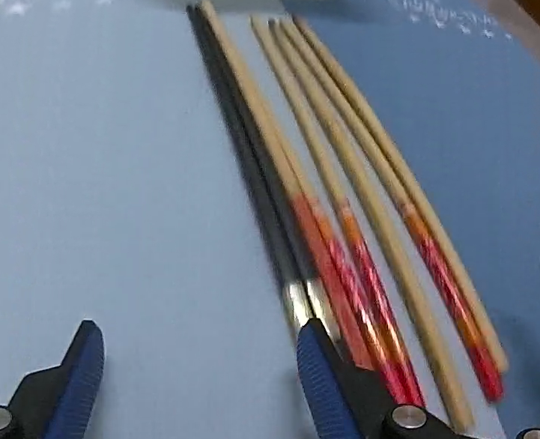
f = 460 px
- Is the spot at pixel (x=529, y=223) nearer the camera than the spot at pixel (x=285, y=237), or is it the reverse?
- The spot at pixel (x=285, y=237).
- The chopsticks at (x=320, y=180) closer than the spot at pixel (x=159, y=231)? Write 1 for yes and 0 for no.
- 0
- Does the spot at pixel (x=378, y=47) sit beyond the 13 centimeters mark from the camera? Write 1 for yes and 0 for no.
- 1
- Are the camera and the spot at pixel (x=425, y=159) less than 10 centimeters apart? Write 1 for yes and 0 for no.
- 0
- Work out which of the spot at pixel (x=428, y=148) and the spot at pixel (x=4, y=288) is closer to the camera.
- The spot at pixel (x=4, y=288).
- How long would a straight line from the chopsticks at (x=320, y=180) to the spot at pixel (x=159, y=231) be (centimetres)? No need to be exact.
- 7 centimeters.
